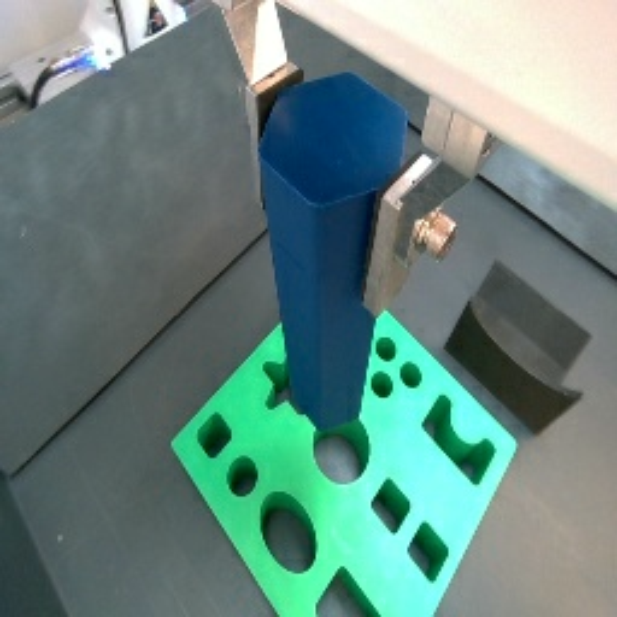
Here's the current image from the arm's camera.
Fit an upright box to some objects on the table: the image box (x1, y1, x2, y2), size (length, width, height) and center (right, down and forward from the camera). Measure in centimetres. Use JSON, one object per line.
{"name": "black curved block", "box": [446, 263, 590, 431], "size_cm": [11.9, 10.9, 6.4], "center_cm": [23.9, 2.4, 42.7]}

